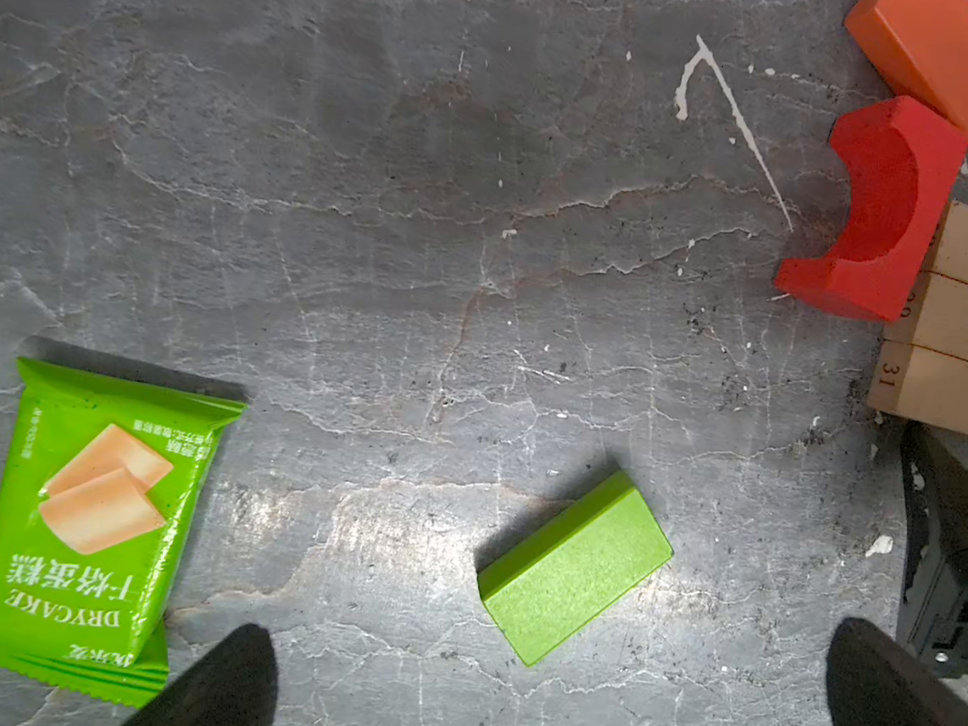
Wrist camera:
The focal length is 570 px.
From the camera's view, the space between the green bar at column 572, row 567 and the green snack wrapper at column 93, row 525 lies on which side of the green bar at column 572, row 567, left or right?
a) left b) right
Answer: a
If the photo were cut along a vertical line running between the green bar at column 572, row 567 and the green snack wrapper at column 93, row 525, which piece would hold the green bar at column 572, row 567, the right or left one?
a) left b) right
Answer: b
